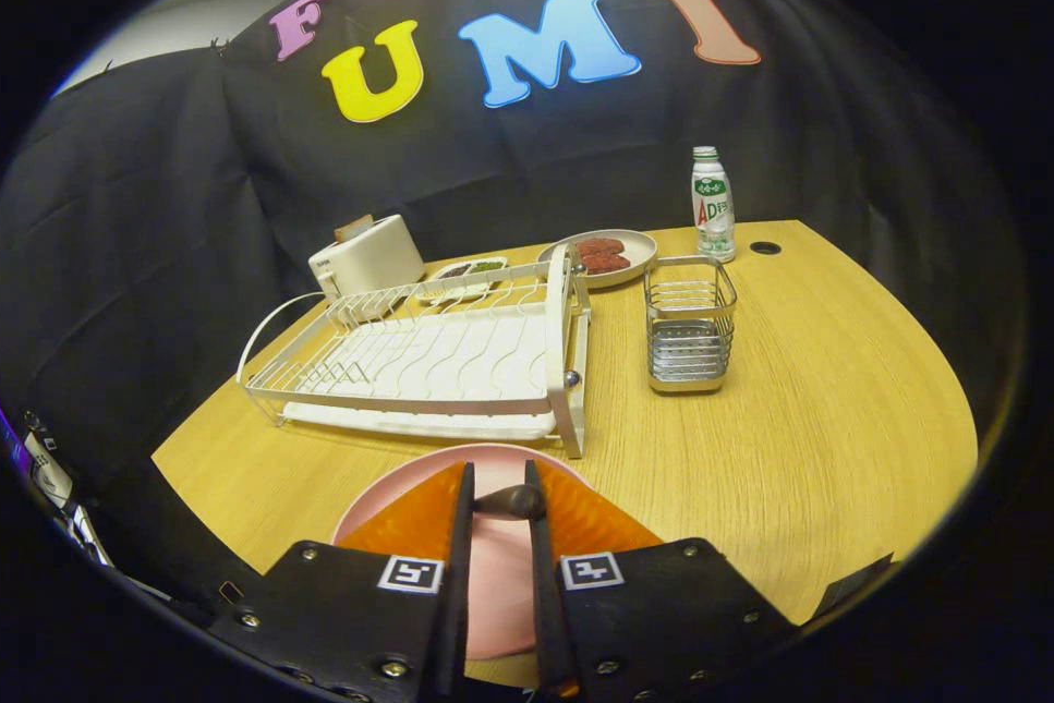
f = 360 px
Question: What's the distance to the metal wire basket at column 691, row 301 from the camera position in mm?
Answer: 402 mm

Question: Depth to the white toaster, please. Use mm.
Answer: 651 mm

